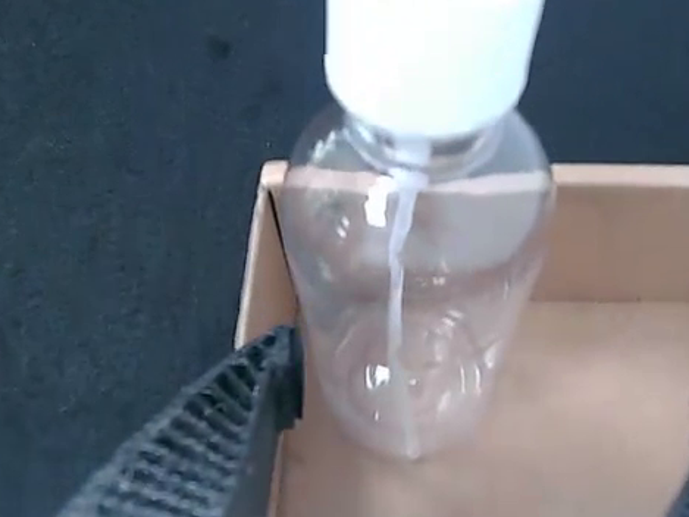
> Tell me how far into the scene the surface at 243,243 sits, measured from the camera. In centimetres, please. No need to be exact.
The camera is separated from the surface at 243,243 by 20 centimetres.
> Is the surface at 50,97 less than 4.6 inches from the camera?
No
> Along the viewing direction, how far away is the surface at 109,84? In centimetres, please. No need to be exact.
The camera is separated from the surface at 109,84 by 23 centimetres.
